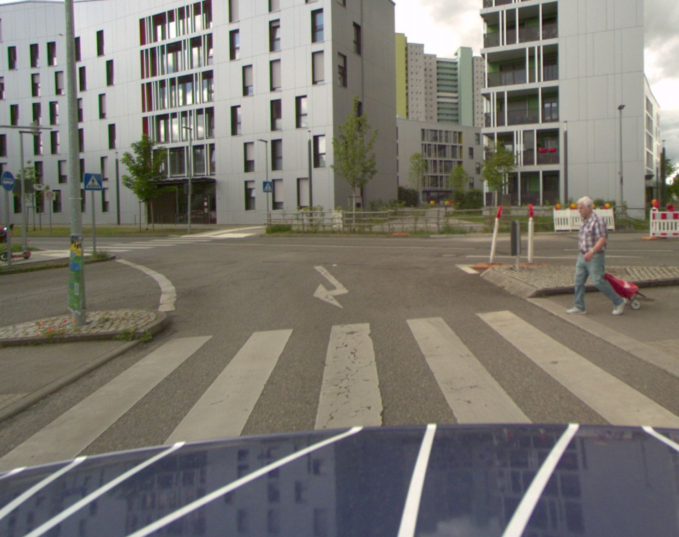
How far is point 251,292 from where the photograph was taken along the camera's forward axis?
31.5 ft

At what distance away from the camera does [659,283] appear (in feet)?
22.3

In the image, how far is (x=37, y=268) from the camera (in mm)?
15670

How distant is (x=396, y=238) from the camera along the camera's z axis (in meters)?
19.2

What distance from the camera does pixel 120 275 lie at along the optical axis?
13.5m

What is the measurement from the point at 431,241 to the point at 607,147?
15111mm

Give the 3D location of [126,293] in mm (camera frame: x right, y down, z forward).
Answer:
(-4417, 456, 10520)

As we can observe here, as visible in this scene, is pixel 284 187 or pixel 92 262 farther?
pixel 284 187

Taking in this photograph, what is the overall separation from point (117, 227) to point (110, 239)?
298 inches

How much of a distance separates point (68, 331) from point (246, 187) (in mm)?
26995

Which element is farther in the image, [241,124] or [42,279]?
[241,124]

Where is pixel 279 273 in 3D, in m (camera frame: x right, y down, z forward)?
(-1.46, 0.08, 12.01)

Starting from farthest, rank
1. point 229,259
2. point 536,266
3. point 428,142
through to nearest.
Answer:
point 428,142 → point 229,259 → point 536,266

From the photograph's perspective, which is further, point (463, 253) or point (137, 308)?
point (463, 253)

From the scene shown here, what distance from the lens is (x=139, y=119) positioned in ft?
128

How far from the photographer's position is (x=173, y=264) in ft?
49.6

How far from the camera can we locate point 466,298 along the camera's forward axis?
24.9 feet

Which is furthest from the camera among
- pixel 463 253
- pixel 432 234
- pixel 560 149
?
pixel 560 149

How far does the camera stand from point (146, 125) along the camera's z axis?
39070mm

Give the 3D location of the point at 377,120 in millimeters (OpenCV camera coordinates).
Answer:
(3023, -11454, 31643)

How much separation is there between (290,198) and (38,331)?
23994 mm

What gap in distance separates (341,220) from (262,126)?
10532mm

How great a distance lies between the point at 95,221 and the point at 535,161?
3956 centimetres
